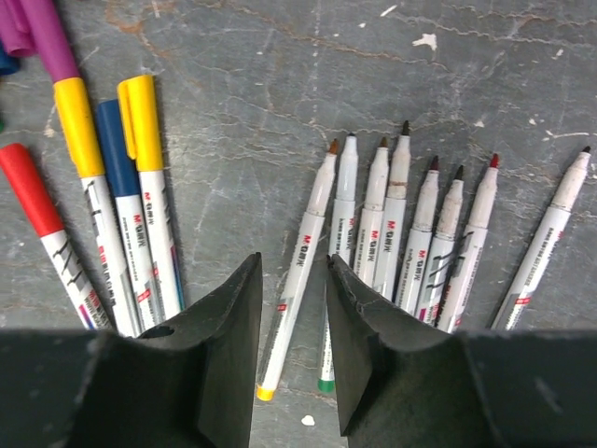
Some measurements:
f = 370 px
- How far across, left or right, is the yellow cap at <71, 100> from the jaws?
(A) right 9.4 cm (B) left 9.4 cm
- (B) left 9.4 cm
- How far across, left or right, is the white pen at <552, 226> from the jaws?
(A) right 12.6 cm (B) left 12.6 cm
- (A) right 12.6 cm
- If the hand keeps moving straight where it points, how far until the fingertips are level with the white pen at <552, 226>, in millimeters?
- 29 mm.
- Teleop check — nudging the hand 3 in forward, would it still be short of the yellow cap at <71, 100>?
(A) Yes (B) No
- (B) No
